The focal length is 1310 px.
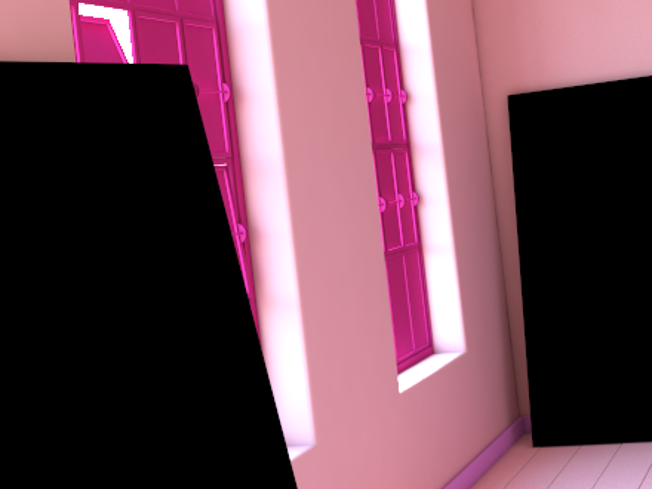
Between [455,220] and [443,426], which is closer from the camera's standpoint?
[443,426]

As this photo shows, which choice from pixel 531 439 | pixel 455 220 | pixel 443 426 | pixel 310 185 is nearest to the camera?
pixel 310 185

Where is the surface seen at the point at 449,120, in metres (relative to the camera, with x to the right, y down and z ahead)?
(0.73, -0.73, 7.74)

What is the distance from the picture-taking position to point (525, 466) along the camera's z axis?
7.71m

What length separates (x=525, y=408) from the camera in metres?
8.61

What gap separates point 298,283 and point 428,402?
67.3 inches

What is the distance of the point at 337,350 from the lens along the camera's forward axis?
5.77 meters

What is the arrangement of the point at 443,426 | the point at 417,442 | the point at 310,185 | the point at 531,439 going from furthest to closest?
the point at 531,439, the point at 443,426, the point at 417,442, the point at 310,185

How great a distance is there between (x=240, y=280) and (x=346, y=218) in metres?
1.88

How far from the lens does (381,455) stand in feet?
20.2

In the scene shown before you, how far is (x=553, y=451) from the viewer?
799cm

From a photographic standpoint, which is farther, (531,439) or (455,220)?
(531,439)

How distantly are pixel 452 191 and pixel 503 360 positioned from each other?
131 cm

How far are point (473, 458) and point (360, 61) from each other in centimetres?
250

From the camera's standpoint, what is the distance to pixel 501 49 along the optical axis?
8454 mm

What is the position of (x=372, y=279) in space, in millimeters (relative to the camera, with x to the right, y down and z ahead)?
(224, 164, 6271)

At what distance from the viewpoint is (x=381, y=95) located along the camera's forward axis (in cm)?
721

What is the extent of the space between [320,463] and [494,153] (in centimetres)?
356

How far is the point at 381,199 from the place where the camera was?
707cm

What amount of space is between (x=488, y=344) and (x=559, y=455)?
0.78m

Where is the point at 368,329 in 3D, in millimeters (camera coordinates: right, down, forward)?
(199, 394, 6152)

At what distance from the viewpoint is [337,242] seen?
5883mm

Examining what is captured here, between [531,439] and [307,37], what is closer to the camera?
[307,37]
